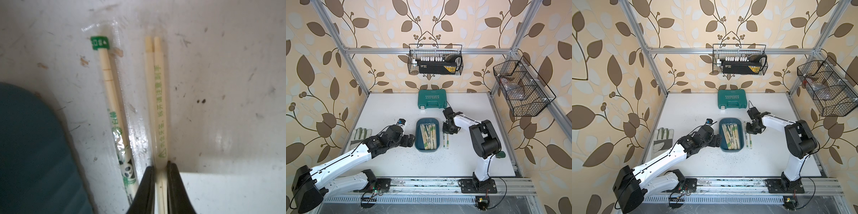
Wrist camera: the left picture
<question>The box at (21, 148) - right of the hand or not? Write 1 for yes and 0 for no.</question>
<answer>0</answer>
